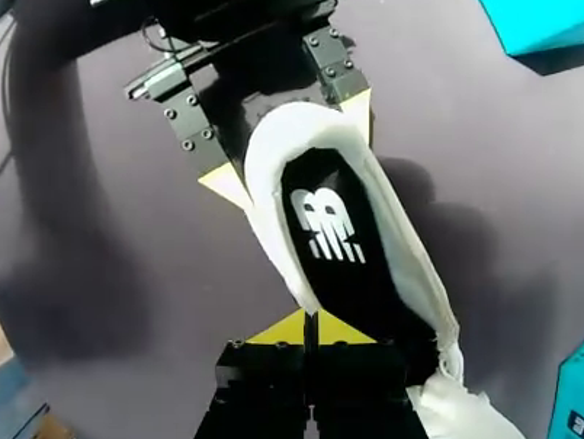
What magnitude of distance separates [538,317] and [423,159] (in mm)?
240

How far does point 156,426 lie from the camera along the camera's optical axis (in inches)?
9.72

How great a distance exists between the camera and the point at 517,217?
0.768 feet

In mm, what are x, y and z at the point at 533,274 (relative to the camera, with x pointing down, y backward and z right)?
(63, -243, 251)

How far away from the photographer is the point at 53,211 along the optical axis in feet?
0.711

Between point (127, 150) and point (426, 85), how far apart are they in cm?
24.8

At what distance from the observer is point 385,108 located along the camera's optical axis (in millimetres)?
218

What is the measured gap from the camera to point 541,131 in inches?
8.85

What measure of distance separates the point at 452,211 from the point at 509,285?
0.110 meters

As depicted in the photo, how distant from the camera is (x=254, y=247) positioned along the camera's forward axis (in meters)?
0.227

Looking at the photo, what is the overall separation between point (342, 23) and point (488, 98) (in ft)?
0.485

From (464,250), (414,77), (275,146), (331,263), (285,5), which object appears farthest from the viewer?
(464,250)

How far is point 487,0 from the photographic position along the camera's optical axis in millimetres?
196

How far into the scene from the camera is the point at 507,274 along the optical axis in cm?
24.1

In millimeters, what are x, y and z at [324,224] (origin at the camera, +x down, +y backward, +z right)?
(3, -183, 20)

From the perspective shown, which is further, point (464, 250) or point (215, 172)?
point (464, 250)

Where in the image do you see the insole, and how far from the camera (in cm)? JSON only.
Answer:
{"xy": [329, 231], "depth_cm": 18.5}

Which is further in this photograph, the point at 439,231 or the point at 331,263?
the point at 439,231
